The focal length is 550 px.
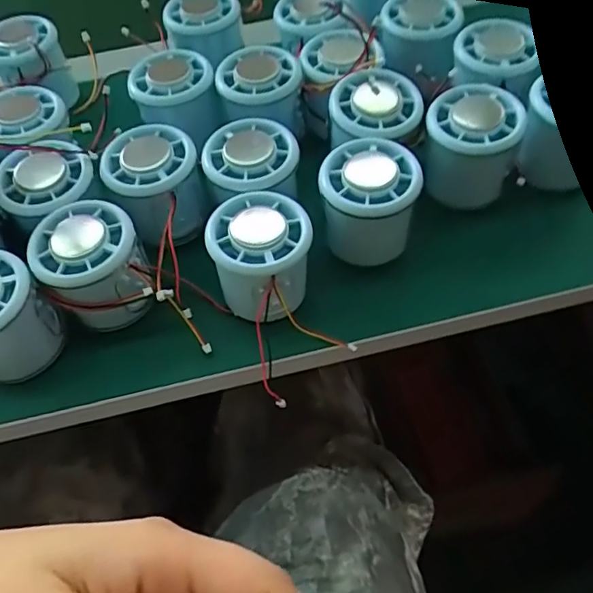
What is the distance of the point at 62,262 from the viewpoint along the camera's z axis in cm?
28.3

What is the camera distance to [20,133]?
32.2 cm

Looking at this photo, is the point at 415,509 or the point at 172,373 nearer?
the point at 172,373

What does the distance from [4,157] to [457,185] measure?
27.2cm

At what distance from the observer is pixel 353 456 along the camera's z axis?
1.432 feet

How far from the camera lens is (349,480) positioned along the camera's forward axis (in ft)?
1.386

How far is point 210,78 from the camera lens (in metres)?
0.359

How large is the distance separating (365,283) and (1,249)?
0.216m

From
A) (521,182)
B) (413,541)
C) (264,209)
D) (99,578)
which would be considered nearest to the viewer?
(99,578)

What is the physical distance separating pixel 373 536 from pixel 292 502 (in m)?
0.063

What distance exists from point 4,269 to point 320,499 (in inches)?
10.44

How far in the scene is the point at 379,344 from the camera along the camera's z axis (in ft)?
1.073

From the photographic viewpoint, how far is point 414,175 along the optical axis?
30.3cm

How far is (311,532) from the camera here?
0.382 meters

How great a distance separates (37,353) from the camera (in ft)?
1.012

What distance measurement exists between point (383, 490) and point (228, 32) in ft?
1.237

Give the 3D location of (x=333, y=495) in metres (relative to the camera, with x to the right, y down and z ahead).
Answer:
(0.028, 0.149, 0.409)

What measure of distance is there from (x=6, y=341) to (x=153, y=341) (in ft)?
0.257

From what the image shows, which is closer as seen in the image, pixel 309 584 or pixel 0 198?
pixel 0 198

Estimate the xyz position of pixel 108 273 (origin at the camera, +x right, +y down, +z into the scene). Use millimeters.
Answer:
(-98, -12, 285)

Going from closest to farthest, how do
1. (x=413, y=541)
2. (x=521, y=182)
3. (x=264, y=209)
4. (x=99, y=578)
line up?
(x=99, y=578) → (x=264, y=209) → (x=521, y=182) → (x=413, y=541)

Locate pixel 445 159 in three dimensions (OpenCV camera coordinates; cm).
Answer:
(9.4, -8.7, 34.7)

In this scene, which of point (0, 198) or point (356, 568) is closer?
point (0, 198)
